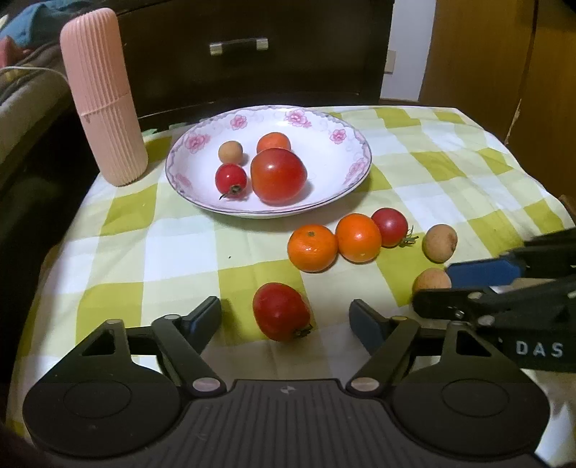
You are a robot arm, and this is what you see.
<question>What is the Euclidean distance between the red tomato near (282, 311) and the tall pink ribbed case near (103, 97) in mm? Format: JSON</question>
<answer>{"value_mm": 233}</answer>
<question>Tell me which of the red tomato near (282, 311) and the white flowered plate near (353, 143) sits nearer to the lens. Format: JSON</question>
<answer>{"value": "red tomato"}</answer>
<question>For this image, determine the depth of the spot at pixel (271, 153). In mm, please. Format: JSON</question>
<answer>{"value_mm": 192}</answer>
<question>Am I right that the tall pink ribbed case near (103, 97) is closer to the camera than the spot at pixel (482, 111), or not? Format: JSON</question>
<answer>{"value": true}</answer>
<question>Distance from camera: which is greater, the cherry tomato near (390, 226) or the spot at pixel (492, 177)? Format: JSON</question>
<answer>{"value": "spot at pixel (492, 177)"}</answer>
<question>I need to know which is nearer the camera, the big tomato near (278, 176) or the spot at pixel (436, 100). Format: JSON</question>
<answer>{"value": "big tomato near (278, 176)"}</answer>
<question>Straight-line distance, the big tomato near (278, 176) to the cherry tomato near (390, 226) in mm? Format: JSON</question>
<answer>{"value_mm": 89}</answer>
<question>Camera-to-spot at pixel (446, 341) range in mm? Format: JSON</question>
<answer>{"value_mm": 75}</answer>
